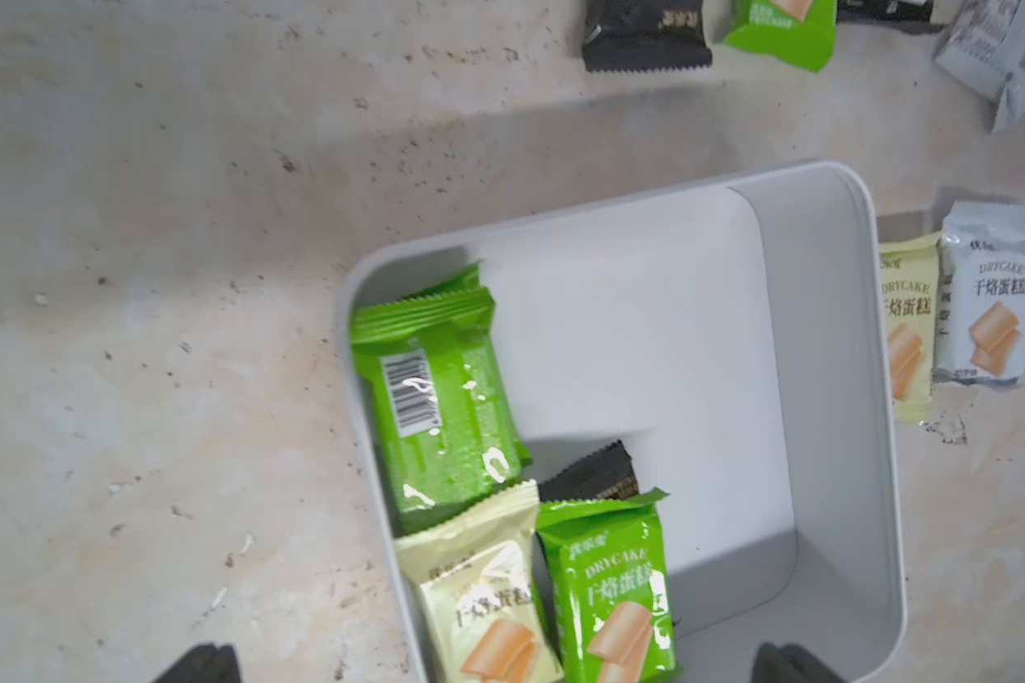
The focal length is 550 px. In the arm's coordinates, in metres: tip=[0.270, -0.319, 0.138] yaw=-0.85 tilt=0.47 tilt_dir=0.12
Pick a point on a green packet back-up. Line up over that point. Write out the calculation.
Green packet back-up: pixel (441, 418)
Going straight down, the gripper lands at: (395, 474)
Gap right in the picture ≈ 0.016 m
Gap up in the picture ≈ 0.017 m
Picture right, in the arm's axes = (cos(yaw), sin(yaw)) = (cos(-0.85), sin(-0.85)) = (0.660, -0.751)
Picture up, in the arm's axes = (-sin(yaw), cos(yaw)) = (0.751, 0.660)
Move = gap right × picture right + gap up × picture up = 0.016 × (0.660, -0.751) + 0.017 × (0.751, 0.660) = (0.023, -0.001) m
Target = tip + move = (0.270, -0.319) + (0.023, -0.001) = (0.293, -0.320) m
Distance to move = √(0.023² + (-0.001)²) = 0.023 m
Lined up to begin with (within 0.02 m)? 0.023 ≥ 0.02, so no
